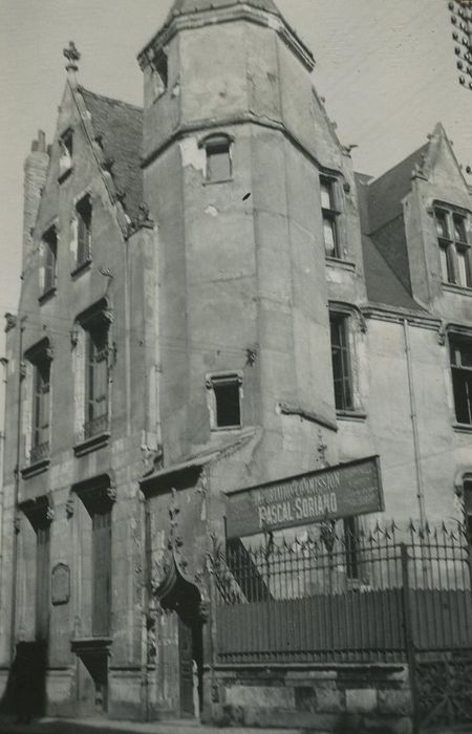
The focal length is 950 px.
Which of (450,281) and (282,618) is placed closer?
(282,618)

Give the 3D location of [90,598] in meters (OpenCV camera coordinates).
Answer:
(-3.53, 5.63, 23.06)

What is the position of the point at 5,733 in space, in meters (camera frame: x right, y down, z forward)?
(-4.84, 7.70, 19.92)

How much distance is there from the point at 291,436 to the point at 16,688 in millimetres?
10769

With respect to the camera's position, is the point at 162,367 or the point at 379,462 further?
the point at 162,367

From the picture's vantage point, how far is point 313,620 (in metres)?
15.1

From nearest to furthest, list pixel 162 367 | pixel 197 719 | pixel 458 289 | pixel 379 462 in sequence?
pixel 379 462 → pixel 197 719 → pixel 162 367 → pixel 458 289

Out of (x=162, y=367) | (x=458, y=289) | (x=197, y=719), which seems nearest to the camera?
(x=197, y=719)

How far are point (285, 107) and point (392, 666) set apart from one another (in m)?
14.3

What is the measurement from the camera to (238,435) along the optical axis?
19719 millimetres

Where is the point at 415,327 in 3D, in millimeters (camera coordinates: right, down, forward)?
(4725, -1033, 24906)

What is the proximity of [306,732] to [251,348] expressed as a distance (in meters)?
8.52

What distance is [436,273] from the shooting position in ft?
85.1

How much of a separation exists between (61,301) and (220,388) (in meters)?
7.73

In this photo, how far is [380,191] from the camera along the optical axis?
2923 centimetres

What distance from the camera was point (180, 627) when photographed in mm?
19219

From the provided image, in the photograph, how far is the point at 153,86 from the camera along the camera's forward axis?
24.1 m

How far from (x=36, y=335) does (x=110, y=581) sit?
28.5 ft

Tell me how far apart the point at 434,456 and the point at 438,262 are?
18.4 feet

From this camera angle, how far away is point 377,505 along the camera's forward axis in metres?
14.5

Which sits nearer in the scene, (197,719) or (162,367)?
(197,719)

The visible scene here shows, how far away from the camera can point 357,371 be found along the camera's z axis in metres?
23.3

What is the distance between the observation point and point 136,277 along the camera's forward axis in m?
22.5
